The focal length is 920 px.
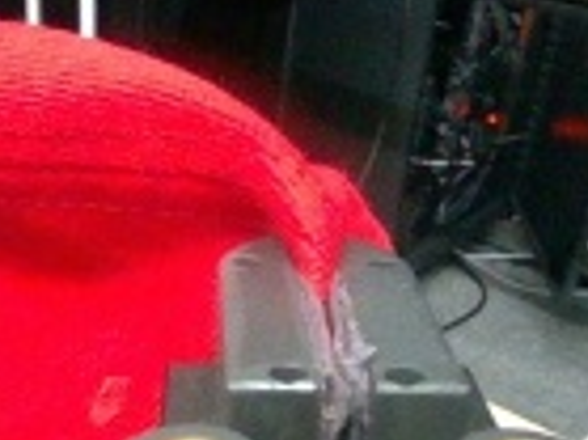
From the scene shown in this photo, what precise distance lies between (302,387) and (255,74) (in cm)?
180.3

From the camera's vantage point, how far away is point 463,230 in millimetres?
2265

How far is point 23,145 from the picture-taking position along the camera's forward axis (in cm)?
12.4

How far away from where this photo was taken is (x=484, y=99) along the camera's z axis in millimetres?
2202

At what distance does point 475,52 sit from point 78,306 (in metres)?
2.092

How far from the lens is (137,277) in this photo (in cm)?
14.0

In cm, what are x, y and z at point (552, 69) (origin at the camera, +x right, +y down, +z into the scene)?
(58.3, -34.0, 218.7)

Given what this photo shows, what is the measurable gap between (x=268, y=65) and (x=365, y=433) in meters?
1.788

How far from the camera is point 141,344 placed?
137 millimetres

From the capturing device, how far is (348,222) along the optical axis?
126 mm

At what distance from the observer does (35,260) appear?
14.1 centimetres

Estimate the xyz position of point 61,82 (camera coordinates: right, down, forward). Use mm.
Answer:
(-31, -18, 121)

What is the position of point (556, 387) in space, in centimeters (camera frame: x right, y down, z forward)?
(50.3, 32.7, 181.7)

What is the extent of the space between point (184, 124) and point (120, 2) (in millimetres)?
1628

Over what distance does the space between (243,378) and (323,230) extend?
0.037 metres

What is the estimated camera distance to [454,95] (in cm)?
214.9

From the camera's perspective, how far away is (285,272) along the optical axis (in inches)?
4.33
